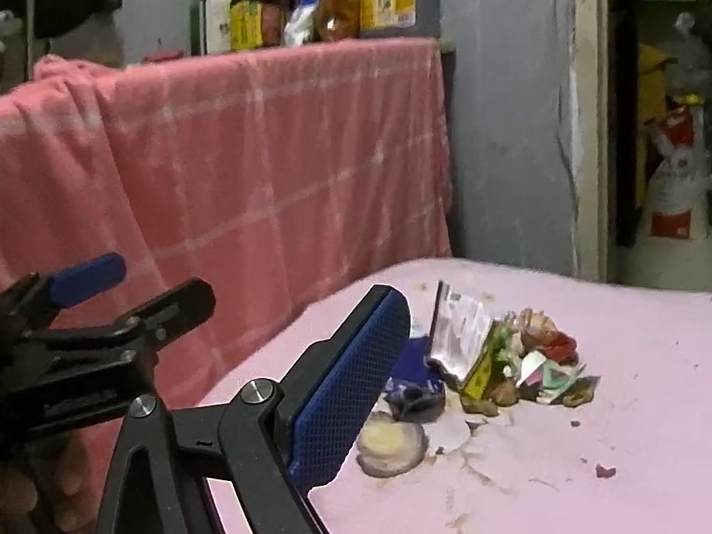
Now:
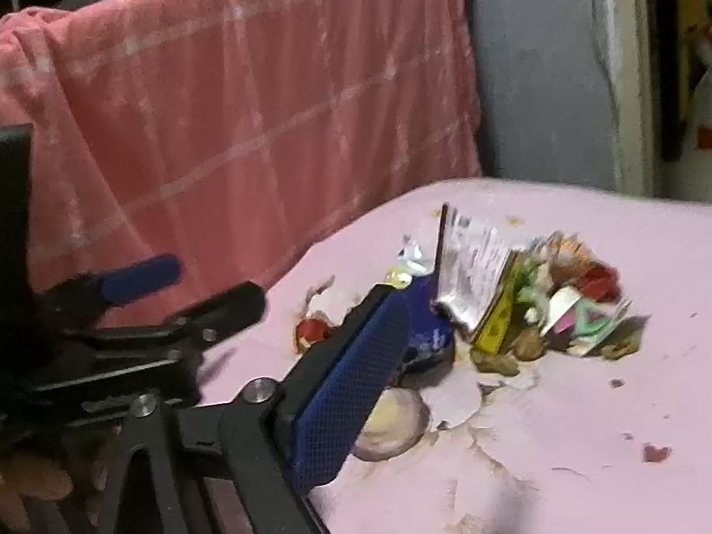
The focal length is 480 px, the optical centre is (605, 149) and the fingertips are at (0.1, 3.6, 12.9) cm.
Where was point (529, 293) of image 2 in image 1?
[505, 354]
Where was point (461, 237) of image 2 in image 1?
[453, 308]
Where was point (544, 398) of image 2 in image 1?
[519, 432]
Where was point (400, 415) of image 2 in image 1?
[406, 442]
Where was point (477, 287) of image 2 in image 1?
[466, 347]
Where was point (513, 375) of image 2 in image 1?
[494, 416]
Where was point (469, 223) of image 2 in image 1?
[459, 297]
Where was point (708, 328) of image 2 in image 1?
[651, 385]
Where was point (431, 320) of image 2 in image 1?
[424, 373]
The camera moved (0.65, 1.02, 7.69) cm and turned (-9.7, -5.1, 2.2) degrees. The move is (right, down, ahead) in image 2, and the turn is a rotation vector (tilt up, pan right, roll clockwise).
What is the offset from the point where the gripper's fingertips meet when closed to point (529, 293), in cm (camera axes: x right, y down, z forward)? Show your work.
Match in image 1: (505, 354)
Lens distortion: too large to triangulate
Estimated depth ≈ 25.6 cm
Right of the camera ≈ -4.2 cm
Down from the camera ≈ 8.0 cm
Offset = (right, down, depth) - fingertips = (-4.2, 8.0, 25.6) - (0.1, 3.6, 12.9) = (-4.3, 4.4, 12.7) cm
If I closed now, would that point be between the fingertips? no
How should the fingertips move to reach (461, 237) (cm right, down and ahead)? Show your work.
Match in image 1: (453, 308)
Lens distortion: too large to triangulate
Estimated depth ≈ 26.1 cm
Right of the camera ≈ -8.2 cm
Down from the camera ≈ 5.0 cm
Offset = (right, down, depth) - fingertips = (-8.2, 5.0, 26.1) - (0.1, 3.6, 12.9) = (-8.3, 1.4, 13.2) cm
If I closed now, would that point be between the fingertips? no
